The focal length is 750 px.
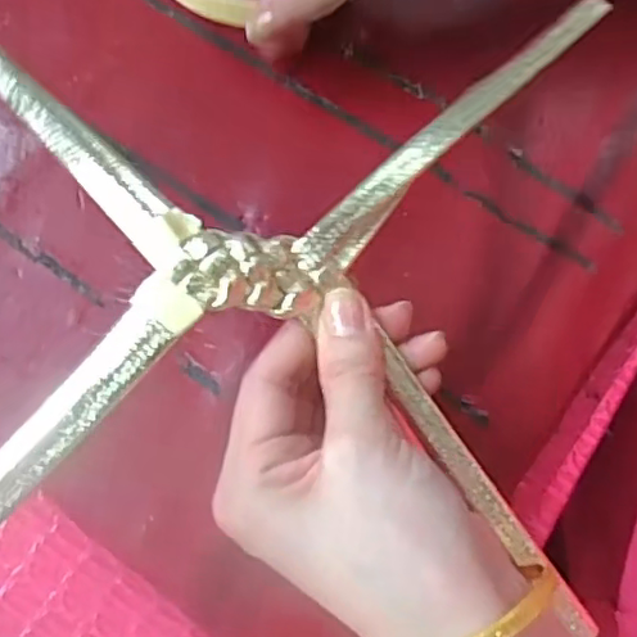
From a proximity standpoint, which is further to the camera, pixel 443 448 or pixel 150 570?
pixel 150 570

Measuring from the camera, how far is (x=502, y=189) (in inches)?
12.16

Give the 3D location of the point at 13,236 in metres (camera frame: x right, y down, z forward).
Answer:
(-0.121, -0.032, 0.291)

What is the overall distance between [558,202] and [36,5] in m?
0.23

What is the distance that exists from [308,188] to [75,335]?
0.11 m

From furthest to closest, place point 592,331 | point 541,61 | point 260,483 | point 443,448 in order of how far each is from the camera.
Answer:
point 592,331 > point 541,61 > point 443,448 > point 260,483

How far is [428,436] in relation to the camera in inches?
8.98

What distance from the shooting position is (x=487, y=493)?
0.23 meters

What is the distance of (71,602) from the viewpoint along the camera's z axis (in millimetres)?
281

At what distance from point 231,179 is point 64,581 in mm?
171

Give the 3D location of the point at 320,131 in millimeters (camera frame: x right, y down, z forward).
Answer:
(0, -77, 311)

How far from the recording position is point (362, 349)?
8.36 inches

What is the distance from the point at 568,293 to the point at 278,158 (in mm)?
129

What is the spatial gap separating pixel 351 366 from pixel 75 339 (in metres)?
0.13

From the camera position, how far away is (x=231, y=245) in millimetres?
208

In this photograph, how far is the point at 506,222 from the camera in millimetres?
307

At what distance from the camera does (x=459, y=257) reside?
307 mm

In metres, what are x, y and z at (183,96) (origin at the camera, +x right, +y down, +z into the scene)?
(-0.057, -0.092, 0.311)

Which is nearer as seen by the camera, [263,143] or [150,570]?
[150,570]

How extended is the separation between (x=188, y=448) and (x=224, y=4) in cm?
16.7

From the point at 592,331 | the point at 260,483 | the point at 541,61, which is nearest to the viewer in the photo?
the point at 260,483

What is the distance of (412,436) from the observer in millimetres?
228
